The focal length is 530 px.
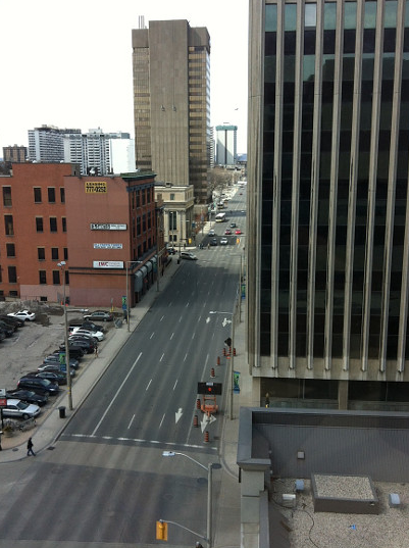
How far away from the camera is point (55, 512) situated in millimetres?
29561

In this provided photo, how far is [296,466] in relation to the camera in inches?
883

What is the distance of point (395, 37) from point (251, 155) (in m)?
11.7

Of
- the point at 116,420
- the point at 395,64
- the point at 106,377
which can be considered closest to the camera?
the point at 395,64

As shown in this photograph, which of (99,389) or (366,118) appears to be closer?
(366,118)

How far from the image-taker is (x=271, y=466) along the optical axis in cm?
2235

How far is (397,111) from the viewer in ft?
113

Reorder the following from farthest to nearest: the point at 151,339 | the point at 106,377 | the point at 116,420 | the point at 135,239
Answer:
the point at 135,239, the point at 151,339, the point at 106,377, the point at 116,420

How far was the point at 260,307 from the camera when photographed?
38.1 metres

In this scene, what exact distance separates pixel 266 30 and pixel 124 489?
30343 millimetres

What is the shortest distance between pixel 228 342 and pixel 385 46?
27527 mm

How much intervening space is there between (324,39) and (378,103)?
547 centimetres

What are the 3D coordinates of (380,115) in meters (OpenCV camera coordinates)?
(11.65, -10.44, 34.66)

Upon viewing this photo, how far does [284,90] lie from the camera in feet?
115

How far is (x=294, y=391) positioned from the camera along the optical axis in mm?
39484

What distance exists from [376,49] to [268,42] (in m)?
6.95

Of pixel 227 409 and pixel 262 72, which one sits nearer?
pixel 262 72

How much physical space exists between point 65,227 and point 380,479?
5957cm

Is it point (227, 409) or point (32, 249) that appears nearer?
point (227, 409)

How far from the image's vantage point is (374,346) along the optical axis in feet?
124

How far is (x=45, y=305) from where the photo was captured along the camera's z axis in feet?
242

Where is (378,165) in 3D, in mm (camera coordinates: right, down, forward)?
(11718, -7268, 35357)

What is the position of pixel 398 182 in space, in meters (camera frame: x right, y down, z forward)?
(13.04, -6.18, 35.46)
